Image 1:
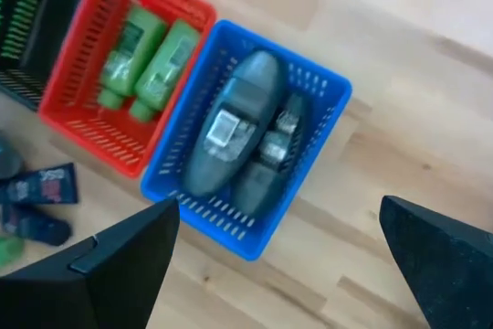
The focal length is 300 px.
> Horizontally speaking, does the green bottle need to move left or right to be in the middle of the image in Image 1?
right
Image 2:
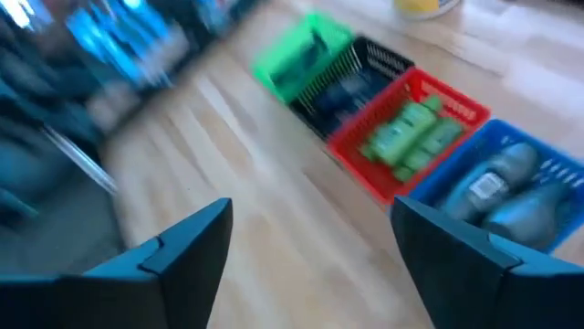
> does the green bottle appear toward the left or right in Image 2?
right
